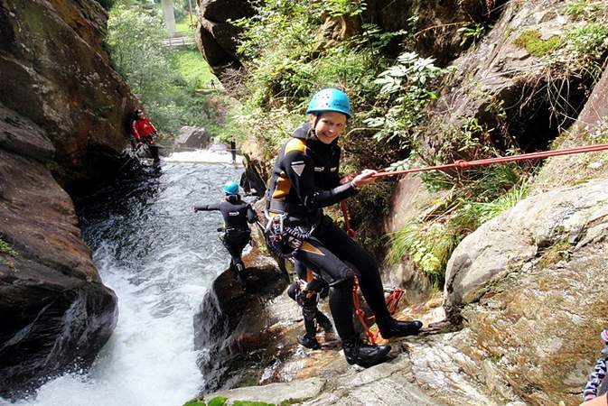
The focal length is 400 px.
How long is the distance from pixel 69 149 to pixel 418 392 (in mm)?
11993

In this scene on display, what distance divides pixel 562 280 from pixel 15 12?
43.7ft

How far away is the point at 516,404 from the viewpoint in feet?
7.83

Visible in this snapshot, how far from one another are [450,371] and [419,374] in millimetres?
216

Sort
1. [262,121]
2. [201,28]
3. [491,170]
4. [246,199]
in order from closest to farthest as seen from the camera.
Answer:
1. [491,170]
2. [262,121]
3. [246,199]
4. [201,28]

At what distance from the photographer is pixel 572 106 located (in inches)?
155

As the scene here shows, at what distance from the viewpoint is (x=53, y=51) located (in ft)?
37.4

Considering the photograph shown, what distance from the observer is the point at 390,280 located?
16.4 feet

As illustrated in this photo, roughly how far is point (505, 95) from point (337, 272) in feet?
8.80

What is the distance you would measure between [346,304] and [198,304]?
19.5 feet

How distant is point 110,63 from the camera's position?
1788 centimetres

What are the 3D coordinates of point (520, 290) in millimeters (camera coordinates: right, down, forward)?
(1417, 576, 2625)

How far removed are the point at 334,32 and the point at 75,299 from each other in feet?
20.7

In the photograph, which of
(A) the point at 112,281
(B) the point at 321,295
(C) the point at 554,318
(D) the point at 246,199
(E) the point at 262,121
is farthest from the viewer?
(D) the point at 246,199

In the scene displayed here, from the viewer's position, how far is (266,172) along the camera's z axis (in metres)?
8.45

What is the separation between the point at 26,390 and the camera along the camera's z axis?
19.1 feet

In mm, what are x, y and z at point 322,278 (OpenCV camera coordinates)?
(159, 633, 3373)

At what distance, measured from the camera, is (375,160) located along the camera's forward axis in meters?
5.62

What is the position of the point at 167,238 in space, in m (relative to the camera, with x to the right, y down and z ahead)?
(-3.82, 1.00, 11.25)

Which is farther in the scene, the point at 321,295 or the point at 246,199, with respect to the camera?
the point at 246,199

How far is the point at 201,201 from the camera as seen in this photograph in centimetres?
1312

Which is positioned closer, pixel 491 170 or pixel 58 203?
pixel 491 170
